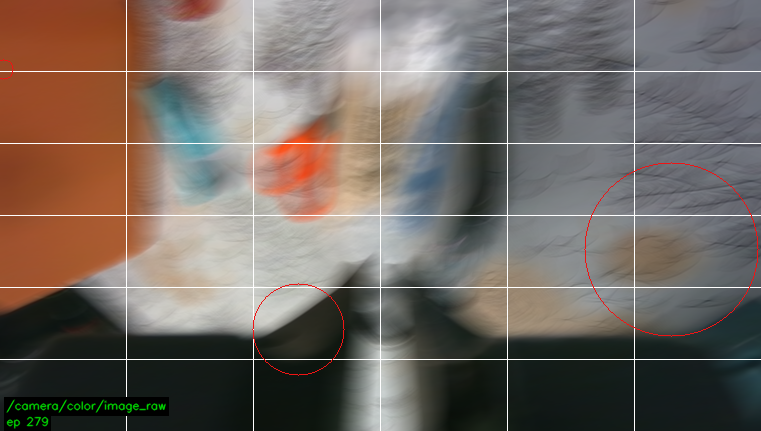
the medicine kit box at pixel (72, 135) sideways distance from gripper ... Left by 172 millimeters
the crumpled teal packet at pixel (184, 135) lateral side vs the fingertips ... Left
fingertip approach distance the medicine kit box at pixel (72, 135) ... 90 millimeters
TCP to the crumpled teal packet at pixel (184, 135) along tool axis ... 93 millimeters
